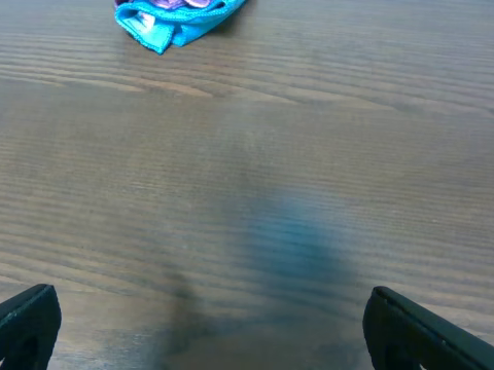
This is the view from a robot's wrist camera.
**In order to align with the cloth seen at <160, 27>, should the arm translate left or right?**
Left.

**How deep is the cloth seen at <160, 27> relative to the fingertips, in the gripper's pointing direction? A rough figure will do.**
29 cm.

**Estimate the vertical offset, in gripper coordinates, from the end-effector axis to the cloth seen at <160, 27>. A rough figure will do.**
Up: 7 cm.

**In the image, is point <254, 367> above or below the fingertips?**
Below.

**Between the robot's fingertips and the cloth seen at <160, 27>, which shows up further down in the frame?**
The robot's fingertips.

